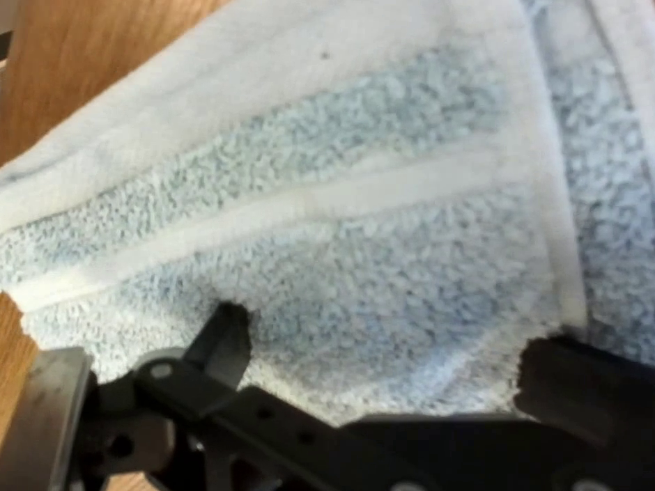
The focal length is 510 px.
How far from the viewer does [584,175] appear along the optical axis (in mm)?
103

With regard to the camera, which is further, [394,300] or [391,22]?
[394,300]

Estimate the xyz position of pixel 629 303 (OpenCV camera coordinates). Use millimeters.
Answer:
(65, 12, 114)

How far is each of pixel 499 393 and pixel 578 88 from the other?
7.6 centimetres

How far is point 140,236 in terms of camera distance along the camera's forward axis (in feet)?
0.441

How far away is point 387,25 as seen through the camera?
101mm

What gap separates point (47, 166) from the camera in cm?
13.4

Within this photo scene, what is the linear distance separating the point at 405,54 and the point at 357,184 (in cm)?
2.8

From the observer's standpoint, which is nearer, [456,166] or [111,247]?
[456,166]

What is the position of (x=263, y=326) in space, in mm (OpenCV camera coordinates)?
(-17, 22, 137)

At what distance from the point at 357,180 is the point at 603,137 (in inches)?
1.88

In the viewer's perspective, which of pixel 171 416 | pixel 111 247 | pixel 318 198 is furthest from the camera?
pixel 111 247

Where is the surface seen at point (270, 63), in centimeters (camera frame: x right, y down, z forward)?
(-1.2, -3.9, 10.8)

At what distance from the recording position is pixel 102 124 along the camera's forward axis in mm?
124

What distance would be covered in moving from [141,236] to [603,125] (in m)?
0.109

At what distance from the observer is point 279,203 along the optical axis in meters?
0.120

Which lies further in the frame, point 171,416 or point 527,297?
point 527,297

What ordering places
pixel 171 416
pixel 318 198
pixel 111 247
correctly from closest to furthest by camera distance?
pixel 171 416
pixel 318 198
pixel 111 247

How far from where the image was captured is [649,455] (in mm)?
78

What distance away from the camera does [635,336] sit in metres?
0.117

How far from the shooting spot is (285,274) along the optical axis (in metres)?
0.126

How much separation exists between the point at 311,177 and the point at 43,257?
0.289 feet

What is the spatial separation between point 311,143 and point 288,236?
2.3 cm
